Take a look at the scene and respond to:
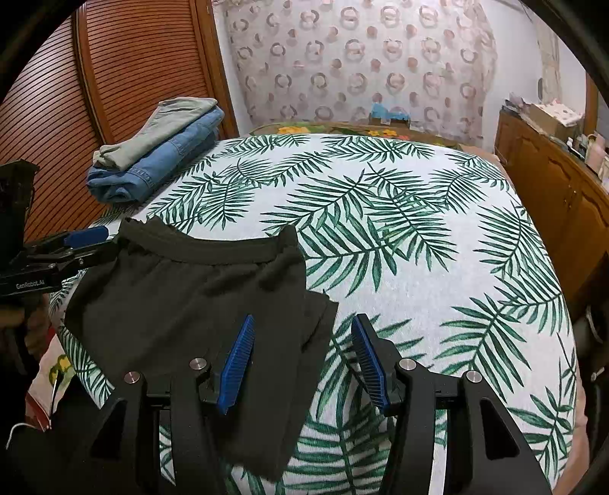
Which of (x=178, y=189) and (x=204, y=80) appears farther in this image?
(x=204, y=80)

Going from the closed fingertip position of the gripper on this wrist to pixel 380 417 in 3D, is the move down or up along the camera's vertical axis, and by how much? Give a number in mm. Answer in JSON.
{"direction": "down", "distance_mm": 47}

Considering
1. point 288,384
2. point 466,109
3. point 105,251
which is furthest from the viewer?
point 466,109

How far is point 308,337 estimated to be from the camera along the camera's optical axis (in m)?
0.133

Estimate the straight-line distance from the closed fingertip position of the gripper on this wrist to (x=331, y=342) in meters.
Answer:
0.021

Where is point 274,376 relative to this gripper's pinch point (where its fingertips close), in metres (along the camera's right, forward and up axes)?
(-0.017, -0.014, -0.026)

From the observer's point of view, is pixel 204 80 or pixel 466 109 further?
pixel 466 109

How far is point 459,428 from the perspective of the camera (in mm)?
48

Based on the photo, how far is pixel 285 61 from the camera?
146.0 cm

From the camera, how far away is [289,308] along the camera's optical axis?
146mm

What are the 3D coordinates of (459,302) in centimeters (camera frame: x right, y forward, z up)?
(10.8, 13.7, -3.0)

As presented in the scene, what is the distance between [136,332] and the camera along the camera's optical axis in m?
0.136

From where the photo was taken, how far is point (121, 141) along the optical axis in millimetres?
609

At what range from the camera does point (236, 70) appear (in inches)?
62.98

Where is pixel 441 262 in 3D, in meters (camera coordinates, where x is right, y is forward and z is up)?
(0.106, 0.162, -0.003)

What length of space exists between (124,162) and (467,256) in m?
0.436

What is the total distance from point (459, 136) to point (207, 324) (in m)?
2.169

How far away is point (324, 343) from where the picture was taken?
133 mm

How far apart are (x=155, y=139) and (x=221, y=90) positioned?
1128 mm

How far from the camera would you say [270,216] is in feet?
0.737

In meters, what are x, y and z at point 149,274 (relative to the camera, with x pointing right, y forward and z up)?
(-0.137, 0.176, -0.013)

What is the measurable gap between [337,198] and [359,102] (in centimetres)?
187.8

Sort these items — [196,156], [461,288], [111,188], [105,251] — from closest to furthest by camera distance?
[461,288]
[105,251]
[111,188]
[196,156]

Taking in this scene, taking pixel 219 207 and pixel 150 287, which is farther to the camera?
pixel 219 207

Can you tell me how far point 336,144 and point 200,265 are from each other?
0.889 feet

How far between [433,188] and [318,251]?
160mm

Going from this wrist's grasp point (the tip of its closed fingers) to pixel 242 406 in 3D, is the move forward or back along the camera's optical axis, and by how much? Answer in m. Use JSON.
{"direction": "back", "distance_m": 0.027}
